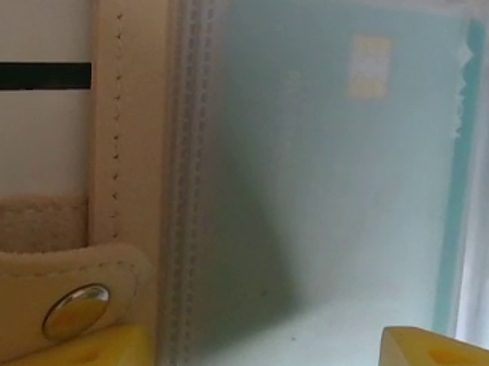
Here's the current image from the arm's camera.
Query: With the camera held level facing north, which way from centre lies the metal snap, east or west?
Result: West.
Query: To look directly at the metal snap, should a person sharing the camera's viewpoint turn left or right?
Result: Left.
